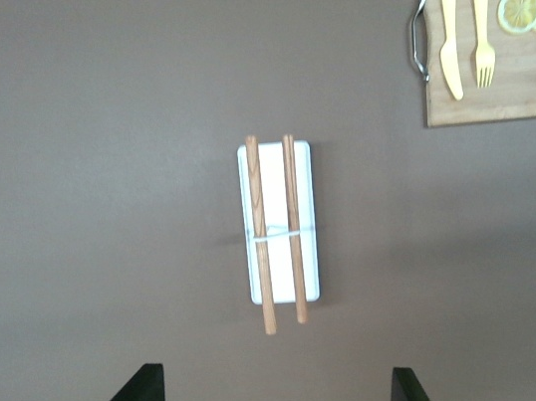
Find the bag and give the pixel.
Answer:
I can't find the bag in this picture.
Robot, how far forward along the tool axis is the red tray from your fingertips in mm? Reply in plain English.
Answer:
I can't see the red tray here.
